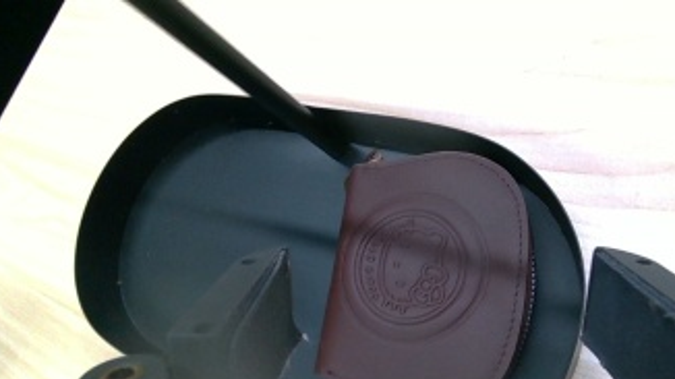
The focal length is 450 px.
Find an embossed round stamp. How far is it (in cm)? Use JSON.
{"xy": [425, 257], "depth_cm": 18.2}
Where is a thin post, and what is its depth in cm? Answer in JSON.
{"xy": [230, 67], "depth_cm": 17.3}
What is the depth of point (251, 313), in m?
0.076
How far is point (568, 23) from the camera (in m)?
0.219
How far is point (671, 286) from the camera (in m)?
0.082
